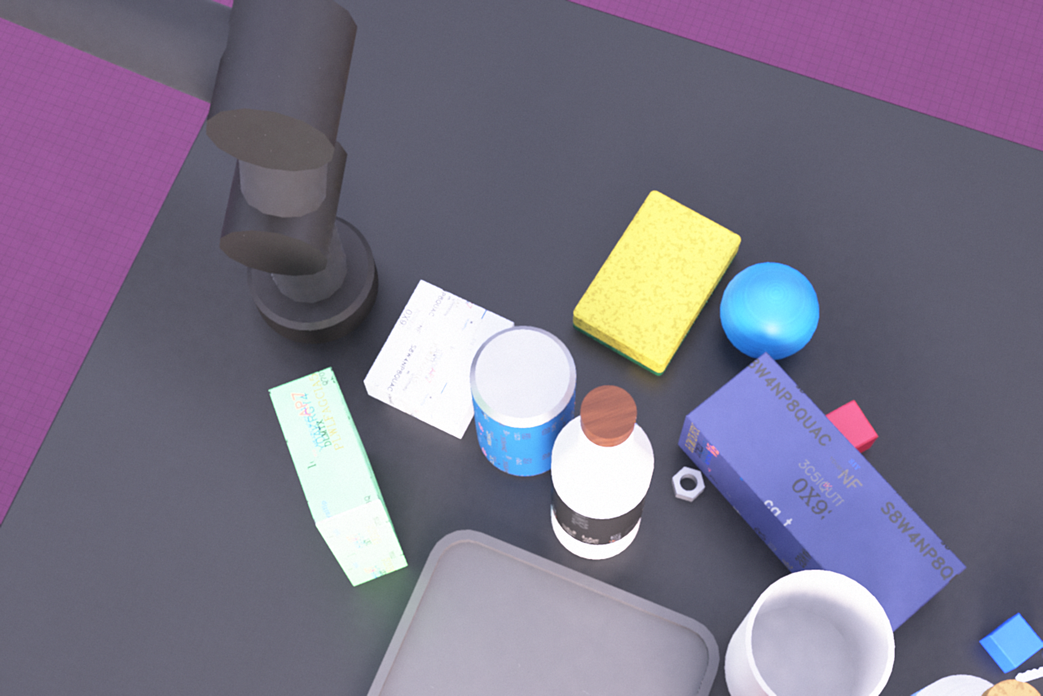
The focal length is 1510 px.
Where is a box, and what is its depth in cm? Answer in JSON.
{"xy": [814, 491], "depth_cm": 95.8}
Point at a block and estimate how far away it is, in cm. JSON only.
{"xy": [1012, 643], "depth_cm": 96.5}
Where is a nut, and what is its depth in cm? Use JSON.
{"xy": [692, 475], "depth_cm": 102.4}
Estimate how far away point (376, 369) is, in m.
1.030
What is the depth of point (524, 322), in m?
1.072
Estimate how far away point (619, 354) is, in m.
1.061
